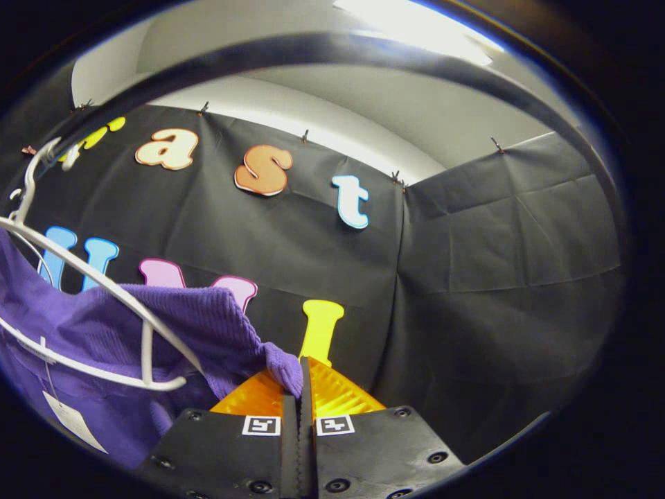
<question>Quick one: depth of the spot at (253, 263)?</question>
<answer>643 mm.</answer>
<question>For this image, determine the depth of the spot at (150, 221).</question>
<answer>487 mm.</answer>
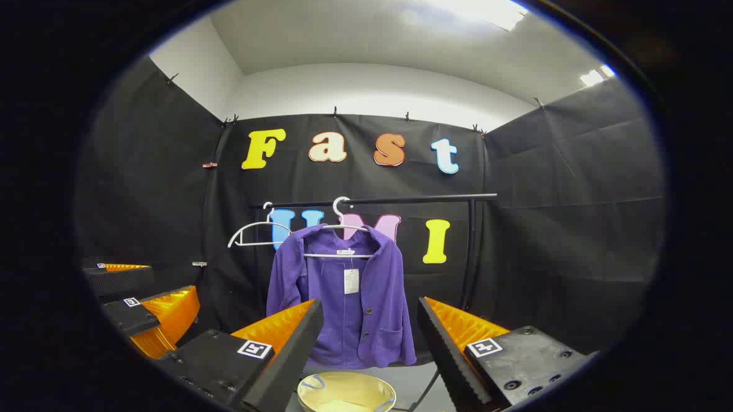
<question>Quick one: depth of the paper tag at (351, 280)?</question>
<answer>592 mm.</answer>
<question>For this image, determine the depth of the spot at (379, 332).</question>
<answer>575 mm.</answer>
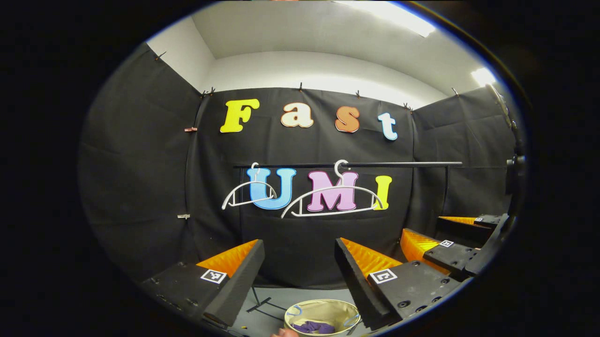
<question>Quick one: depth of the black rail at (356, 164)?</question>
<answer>446 mm.</answer>
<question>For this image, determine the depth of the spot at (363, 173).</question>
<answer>1013 mm.</answer>
